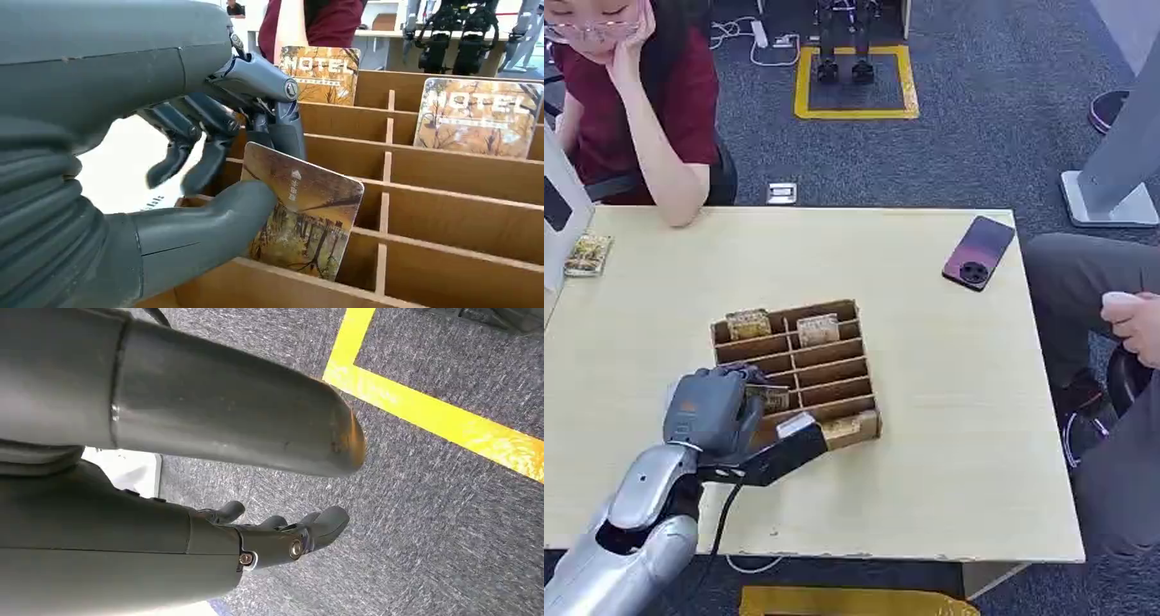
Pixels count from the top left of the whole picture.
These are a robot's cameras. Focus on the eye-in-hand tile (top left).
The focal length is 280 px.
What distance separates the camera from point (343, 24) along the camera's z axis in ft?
2.204

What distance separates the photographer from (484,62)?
1.742m

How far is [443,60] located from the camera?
174.9cm

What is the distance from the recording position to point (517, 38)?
1.559m

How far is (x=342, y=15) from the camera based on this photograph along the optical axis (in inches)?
26.31
